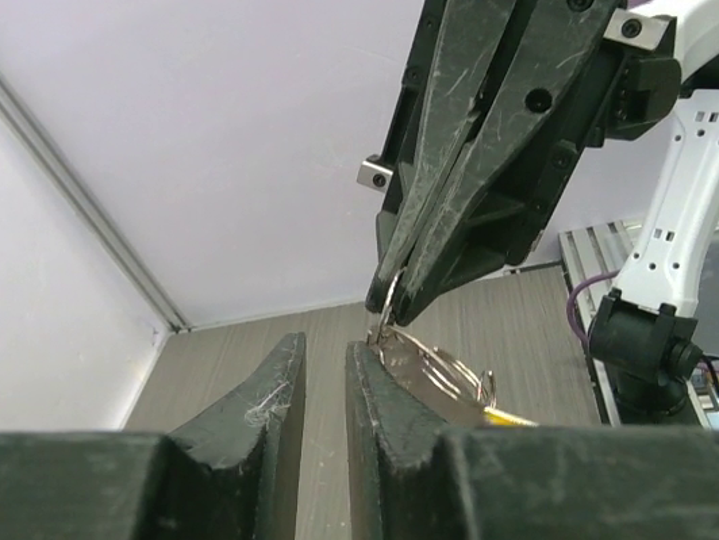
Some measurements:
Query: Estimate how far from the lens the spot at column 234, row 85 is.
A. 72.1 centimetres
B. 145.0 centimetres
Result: A.
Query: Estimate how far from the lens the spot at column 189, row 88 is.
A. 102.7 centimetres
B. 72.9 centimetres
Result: B.
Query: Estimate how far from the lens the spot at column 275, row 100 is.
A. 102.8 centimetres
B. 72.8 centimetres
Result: B.
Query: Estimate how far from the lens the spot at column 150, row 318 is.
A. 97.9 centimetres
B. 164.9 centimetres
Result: A.
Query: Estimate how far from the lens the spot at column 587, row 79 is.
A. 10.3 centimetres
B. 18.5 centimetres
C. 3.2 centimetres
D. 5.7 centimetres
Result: B.
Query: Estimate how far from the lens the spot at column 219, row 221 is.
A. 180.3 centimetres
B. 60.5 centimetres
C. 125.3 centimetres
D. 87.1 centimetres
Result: D.
